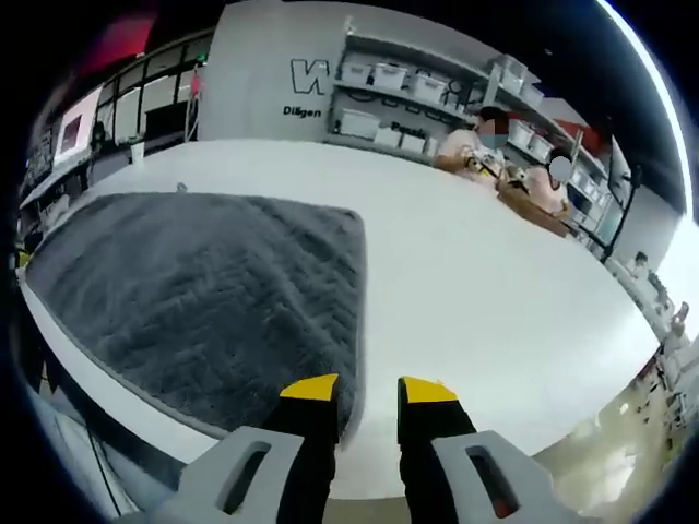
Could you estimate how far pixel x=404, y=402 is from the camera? 8.2 cm
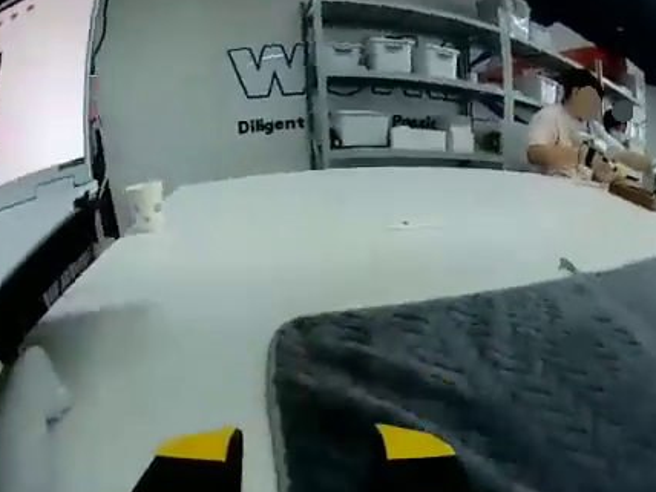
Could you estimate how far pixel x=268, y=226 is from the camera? 40.8 cm
